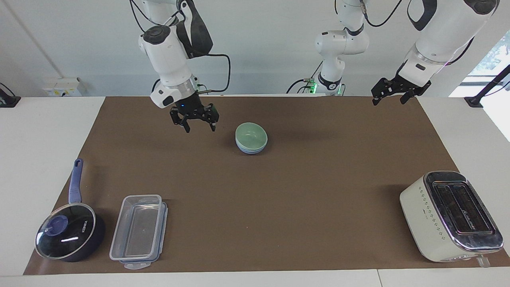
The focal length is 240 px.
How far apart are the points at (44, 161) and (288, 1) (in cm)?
149.3
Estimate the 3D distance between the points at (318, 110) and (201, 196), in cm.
68.7
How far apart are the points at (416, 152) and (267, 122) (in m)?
0.668
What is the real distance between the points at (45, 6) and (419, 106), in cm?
215.2
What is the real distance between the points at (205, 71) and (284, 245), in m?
1.452
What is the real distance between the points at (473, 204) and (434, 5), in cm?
61.1
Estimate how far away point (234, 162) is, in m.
1.017
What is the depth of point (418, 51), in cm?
57.5
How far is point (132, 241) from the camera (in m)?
0.827
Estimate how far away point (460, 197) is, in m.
0.784
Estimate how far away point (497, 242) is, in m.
0.683
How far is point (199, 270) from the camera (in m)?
0.780
